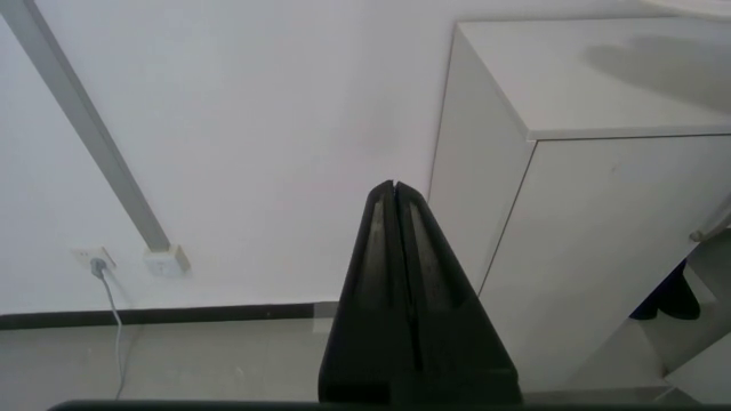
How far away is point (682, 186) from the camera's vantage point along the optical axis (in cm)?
38.8

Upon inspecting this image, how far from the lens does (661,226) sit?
1.429ft

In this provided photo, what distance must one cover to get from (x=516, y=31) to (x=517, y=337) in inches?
18.63

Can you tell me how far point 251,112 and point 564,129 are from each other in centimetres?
50.4

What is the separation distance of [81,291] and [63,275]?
73mm

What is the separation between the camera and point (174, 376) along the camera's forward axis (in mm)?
1012

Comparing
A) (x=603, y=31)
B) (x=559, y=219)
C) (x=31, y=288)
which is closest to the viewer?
(x=559, y=219)

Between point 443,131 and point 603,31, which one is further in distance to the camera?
point 443,131

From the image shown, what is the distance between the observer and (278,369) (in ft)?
3.365

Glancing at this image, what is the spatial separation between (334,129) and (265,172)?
6.75 inches

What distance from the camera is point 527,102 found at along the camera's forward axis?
14.36 inches

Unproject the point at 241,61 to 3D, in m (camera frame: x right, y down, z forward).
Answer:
(-0.193, -0.233, 0.592)

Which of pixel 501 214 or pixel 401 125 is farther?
pixel 401 125

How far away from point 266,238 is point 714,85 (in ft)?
2.608

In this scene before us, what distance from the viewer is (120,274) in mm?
951

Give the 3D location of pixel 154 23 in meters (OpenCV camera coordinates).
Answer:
(-0.307, -0.273, 0.549)

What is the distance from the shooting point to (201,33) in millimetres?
562

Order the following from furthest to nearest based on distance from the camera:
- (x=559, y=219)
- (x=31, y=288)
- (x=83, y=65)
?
(x=31, y=288) > (x=83, y=65) > (x=559, y=219)

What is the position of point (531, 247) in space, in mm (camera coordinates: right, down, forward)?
(199, 46, 440)

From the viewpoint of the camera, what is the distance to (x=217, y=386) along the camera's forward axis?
0.997 m

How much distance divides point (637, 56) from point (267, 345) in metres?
1.040

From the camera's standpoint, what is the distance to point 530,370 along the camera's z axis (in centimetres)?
74.4
